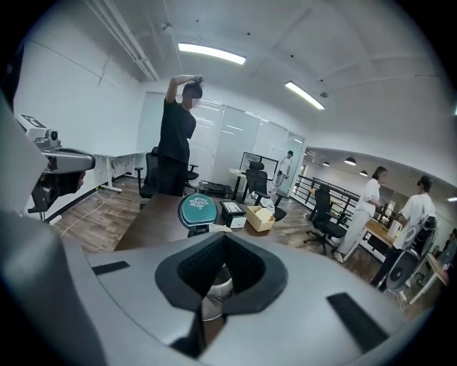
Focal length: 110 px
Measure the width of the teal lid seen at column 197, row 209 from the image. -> around 0.086 meters
